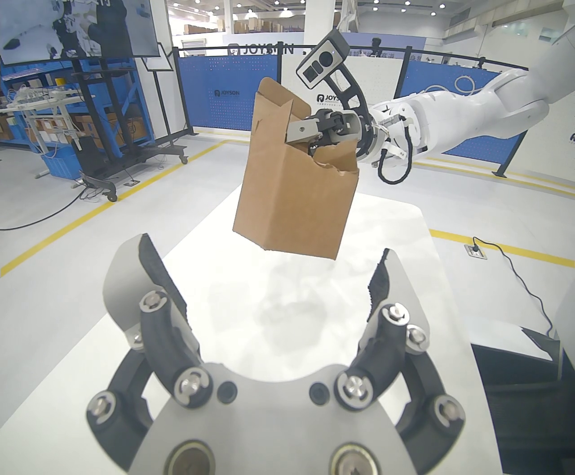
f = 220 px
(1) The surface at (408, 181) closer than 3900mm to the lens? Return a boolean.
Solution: true
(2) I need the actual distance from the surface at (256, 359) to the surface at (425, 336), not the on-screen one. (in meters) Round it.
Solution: Just about 0.28m.
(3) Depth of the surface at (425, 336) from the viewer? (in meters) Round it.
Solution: It's about 0.08m away.
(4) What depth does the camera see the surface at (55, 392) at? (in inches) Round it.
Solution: About 10in from the camera.
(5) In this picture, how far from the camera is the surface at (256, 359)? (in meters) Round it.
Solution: 0.31m.
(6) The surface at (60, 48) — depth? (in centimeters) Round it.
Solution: Its depth is about 123cm.
